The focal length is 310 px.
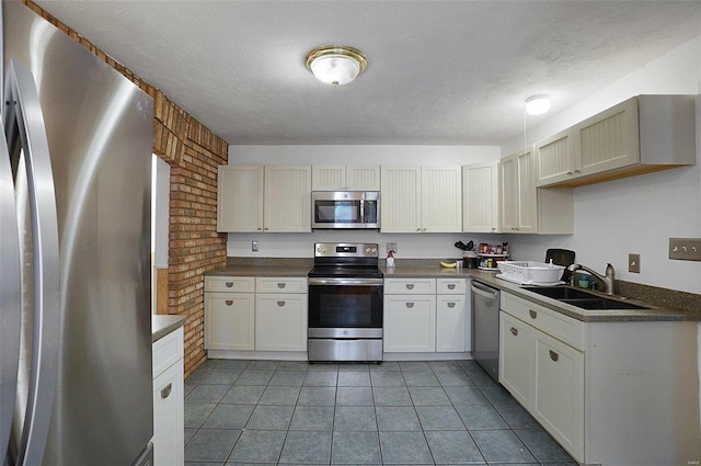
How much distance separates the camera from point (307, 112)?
2715mm

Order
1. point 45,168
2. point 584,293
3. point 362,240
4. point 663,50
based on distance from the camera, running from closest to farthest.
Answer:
point 45,168
point 663,50
point 584,293
point 362,240

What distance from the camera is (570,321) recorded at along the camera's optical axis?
5.79ft

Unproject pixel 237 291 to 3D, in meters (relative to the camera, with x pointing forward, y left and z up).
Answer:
(3.14, 1.14, -0.58)

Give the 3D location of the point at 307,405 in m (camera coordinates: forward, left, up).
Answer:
(2.36, 0.33, -1.29)

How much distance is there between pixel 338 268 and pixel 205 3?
2637mm

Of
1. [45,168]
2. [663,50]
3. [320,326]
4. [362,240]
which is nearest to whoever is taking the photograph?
[45,168]

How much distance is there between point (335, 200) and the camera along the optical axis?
340 cm

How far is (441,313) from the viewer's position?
3.14 m

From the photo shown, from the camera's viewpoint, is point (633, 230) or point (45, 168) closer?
point (45, 168)

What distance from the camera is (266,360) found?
125 inches

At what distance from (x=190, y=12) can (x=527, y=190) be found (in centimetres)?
278

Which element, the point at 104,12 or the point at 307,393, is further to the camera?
the point at 307,393

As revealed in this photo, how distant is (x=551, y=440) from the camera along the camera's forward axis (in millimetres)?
1990

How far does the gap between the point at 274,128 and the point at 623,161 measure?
9.04ft

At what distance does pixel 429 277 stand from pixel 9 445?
2935mm

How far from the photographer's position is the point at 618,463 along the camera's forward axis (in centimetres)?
166

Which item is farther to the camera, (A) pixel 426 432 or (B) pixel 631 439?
(A) pixel 426 432

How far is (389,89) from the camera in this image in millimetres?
2262

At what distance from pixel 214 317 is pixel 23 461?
2772mm

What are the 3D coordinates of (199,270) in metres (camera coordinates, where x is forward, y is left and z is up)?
(3.09, 1.49, -0.37)

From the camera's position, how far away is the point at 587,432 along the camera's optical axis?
166 centimetres

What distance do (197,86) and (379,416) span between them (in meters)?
2.68
